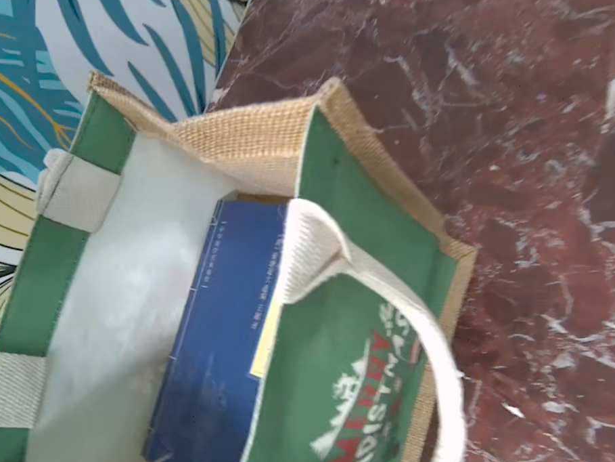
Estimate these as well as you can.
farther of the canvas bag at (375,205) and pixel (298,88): pixel (298,88)
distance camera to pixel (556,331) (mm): 321
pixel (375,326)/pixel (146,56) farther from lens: pixel (146,56)
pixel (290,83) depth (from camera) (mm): 559
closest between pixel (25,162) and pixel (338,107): pixel (338,107)
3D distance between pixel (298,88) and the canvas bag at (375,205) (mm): 328
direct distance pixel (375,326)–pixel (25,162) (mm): 477
